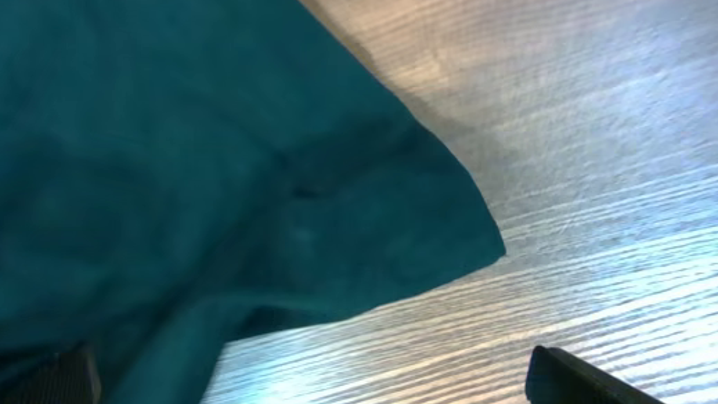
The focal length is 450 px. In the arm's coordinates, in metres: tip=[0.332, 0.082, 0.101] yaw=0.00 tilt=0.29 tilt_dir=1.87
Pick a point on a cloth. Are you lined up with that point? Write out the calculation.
Cloth: pixel (170, 190)
Going straight down, the gripper lands at: (344, 240)
Gap right in the image ~ -0.083 m
Gap up in the image ~ 0.022 m
Image right, in the arm's axes = (cos(yaw), sin(yaw)) = (cos(0.00), sin(0.00)) = (1.000, 0.000)
Image up, in the arm's axes = (-sin(yaw), cos(yaw)) = (0.000, 1.000)
Move = gap right * image right + gap up * image up = -0.083 * (1.000, 0.000) + 0.022 * (0.000, 1.000) = (-0.083, 0.022) m
Goal = tip + move = (0.332, 0.082) + (-0.083, 0.022) = (0.249, 0.104) m
Distance to move = sqrt((-0.083)**2 + 0.022**2) = 0.086 m
Lined up (within 0.02 m)? 0.086 >= 0.02, so no
